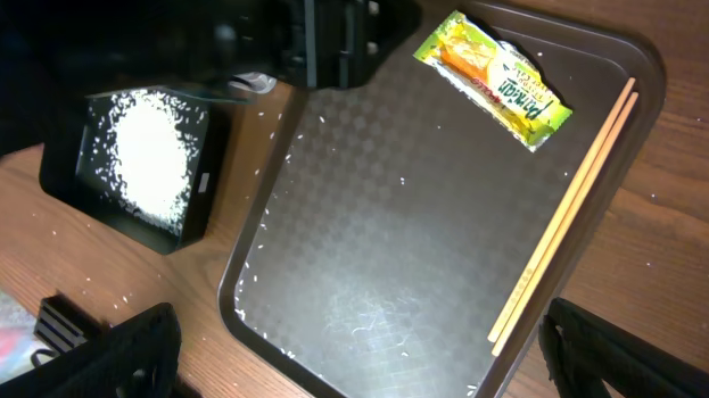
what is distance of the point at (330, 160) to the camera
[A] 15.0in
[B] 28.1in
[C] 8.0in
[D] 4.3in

A

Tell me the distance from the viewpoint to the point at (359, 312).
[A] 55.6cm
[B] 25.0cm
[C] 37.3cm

C

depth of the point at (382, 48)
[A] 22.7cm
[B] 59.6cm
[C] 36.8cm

A

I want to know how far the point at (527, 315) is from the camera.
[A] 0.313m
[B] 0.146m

A

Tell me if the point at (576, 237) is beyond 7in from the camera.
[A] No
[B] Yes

B

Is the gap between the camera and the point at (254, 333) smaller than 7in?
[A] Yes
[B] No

B

